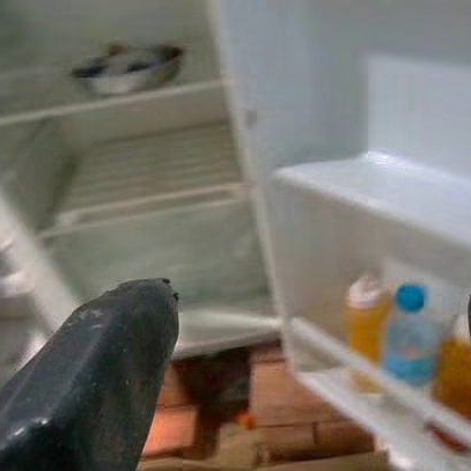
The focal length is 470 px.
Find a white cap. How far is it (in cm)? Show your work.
Location: (367, 289)
Edge pixels: (348, 291), (384, 291)
Apparent span = 384 - 348 = 36 px
Actual span ≈ 4.2 cm
Distance = focal length · actual span / apparent span = 470 · 4.2 / 36 = 54.8 cm
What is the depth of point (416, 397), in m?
0.503
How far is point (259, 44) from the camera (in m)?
0.411
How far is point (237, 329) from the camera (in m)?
0.806
